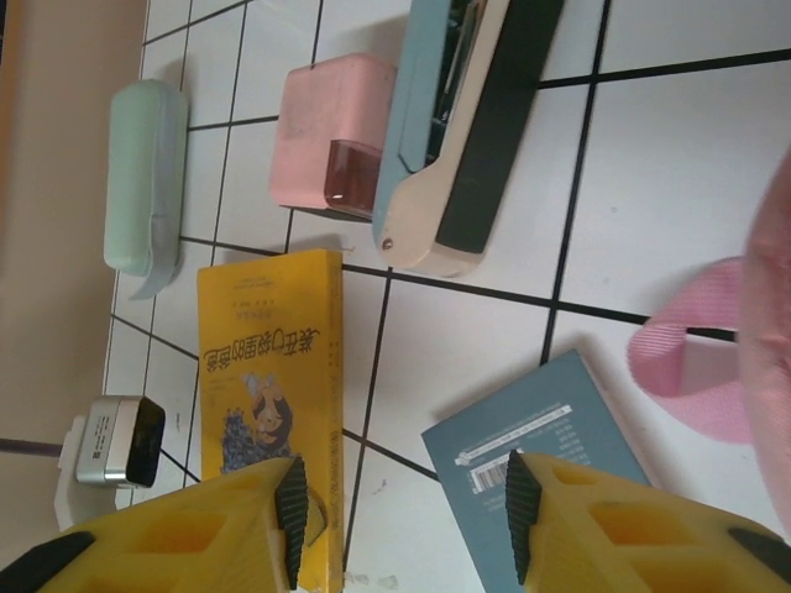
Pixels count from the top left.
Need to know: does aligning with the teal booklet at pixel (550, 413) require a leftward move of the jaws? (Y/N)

N

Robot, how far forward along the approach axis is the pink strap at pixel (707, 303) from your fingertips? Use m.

0.091 meters

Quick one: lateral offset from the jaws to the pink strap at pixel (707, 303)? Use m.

0.112 meters to the right

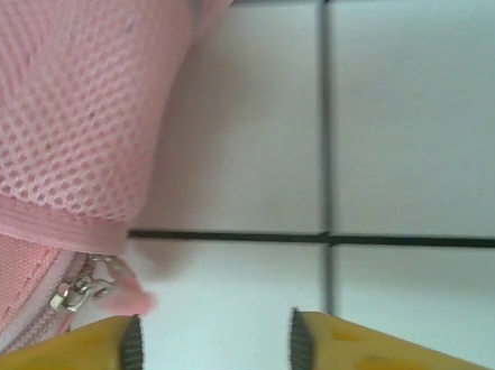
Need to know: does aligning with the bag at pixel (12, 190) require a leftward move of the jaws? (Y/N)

Y

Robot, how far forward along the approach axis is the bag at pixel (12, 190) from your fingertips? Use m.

0.033 meters

